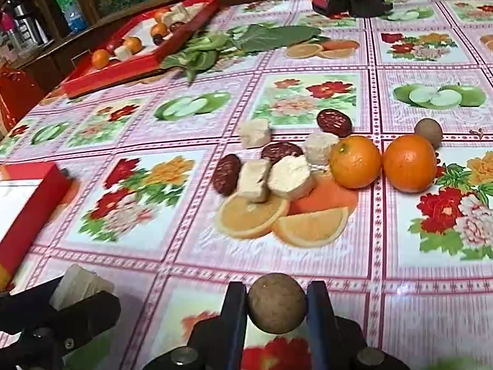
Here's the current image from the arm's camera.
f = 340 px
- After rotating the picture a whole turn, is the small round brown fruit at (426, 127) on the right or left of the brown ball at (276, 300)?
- right
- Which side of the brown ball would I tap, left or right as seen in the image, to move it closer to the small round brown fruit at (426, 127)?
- left
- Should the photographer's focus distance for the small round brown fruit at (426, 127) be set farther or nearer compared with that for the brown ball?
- farther
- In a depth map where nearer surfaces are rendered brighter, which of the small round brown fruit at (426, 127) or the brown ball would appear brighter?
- the brown ball
